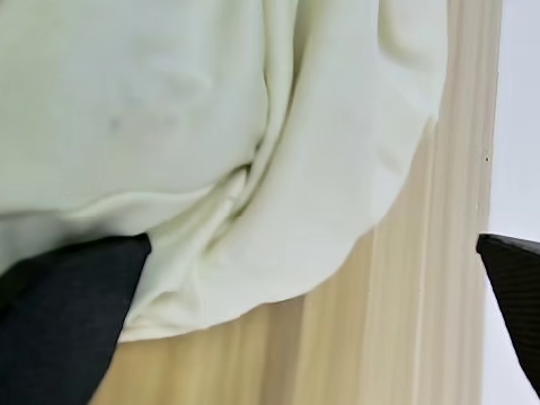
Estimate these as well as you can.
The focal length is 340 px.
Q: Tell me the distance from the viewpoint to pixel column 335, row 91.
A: 12cm.
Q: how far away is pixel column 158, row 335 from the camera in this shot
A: 11cm.
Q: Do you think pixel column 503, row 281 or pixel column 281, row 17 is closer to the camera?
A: Pixel column 503, row 281.
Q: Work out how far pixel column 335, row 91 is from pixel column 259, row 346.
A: 12cm.
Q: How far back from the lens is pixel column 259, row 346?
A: 16cm.
